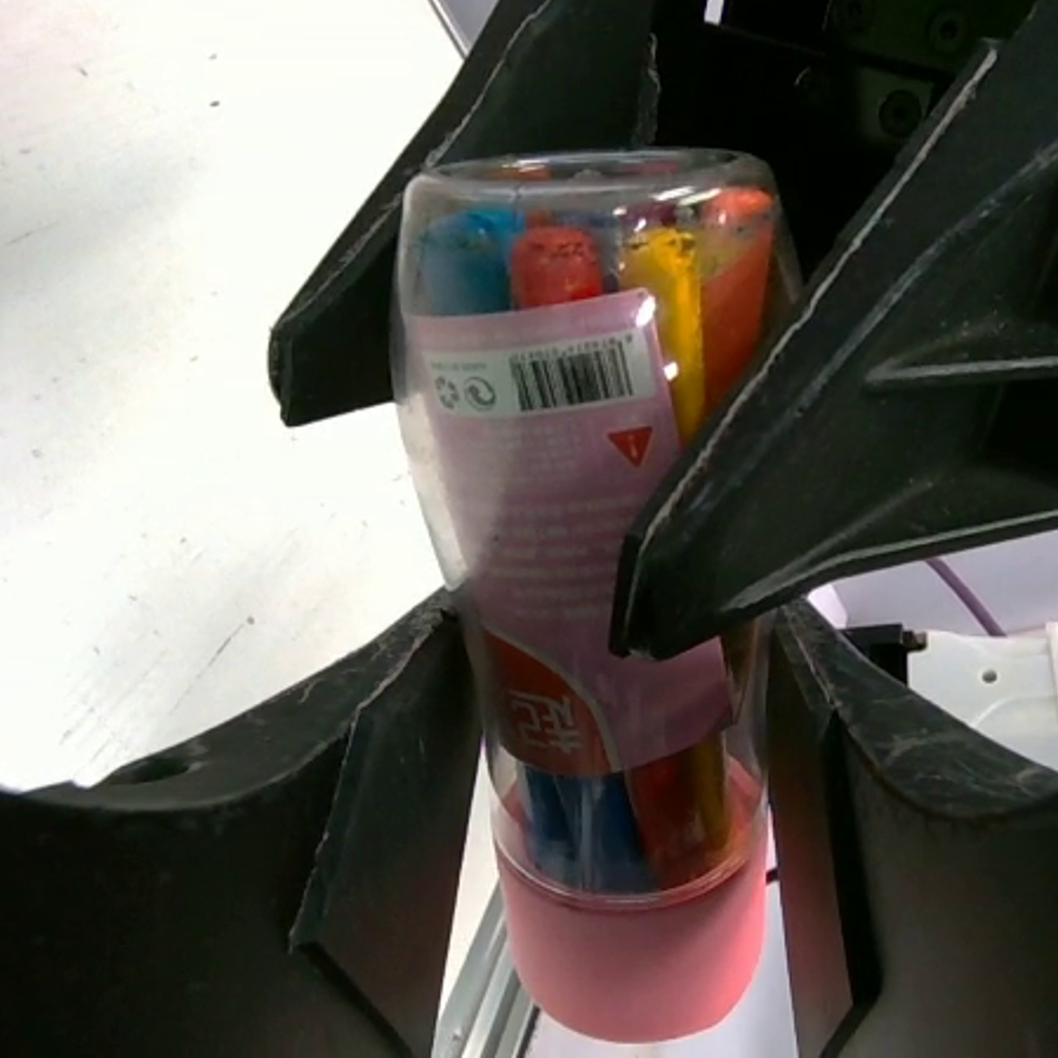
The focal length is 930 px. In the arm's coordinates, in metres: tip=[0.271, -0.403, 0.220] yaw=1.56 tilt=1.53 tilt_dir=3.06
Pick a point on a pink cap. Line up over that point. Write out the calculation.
Pink cap: at (616, 969)
Where the gripper would land: (625, 605)
Error right in the image ≈ 0.008 m
Error up in the image ≈ -0.053 m
Image right, in the arm's axes = (cos(yaw), sin(yaw)) = (cos(1.56), sin(1.56)) = (0.011, 1.000)
Image up, in the arm's axes = (-sin(yaw), cos(yaw)) = (-1.000, 0.011)
Move = error right · image right + error up · image up = 0.008 · (0.011, 1.000) + (-0.053) · (-1.000, 0.011) = (0.053, 0.007) m
New position = tip + move = (0.271, -0.403) + (0.053, 0.007) = (0.324, -0.396) m
Distance to move = √(0.053² + 0.007²) = 0.053 m
Lined up already (within 0.02 m)? 0.053 ≥ 0.02, so no
